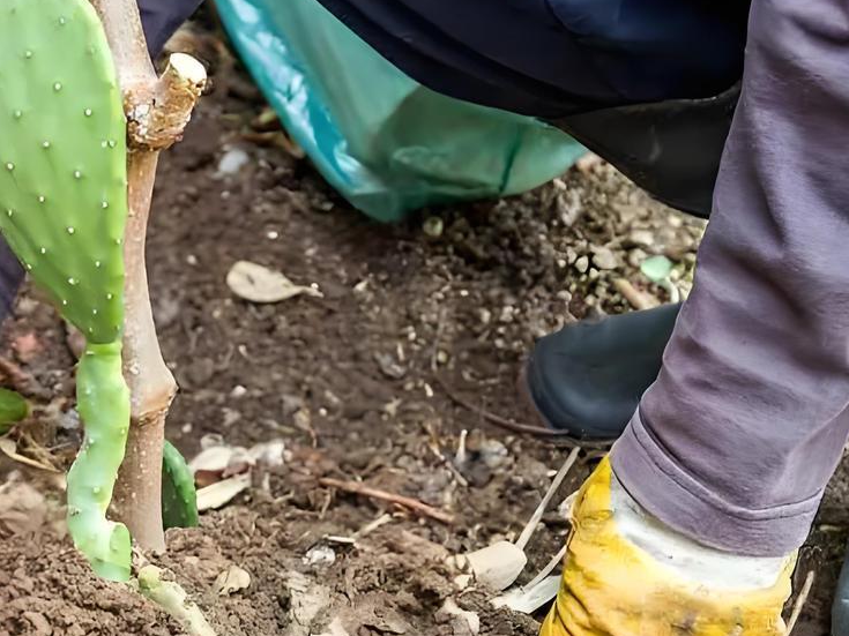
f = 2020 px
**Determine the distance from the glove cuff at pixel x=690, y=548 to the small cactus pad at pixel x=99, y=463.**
roughly 0.297m

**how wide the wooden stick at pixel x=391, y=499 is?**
roughly 0.006m

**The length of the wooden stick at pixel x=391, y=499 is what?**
roughly 0.089m

